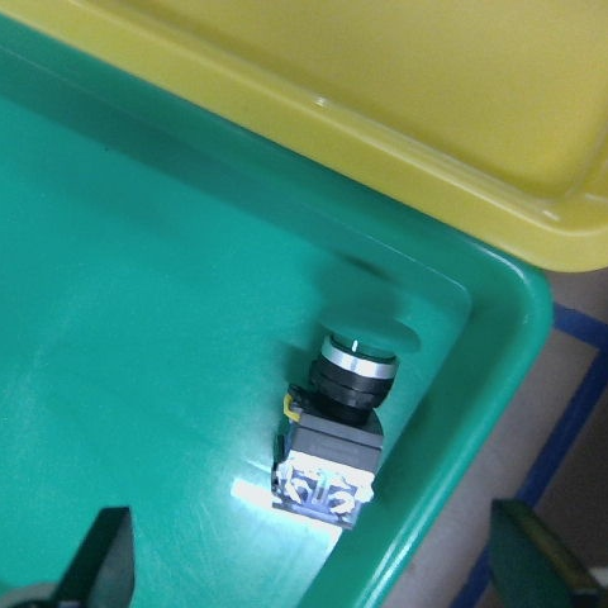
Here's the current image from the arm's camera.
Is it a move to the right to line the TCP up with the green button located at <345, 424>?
Yes
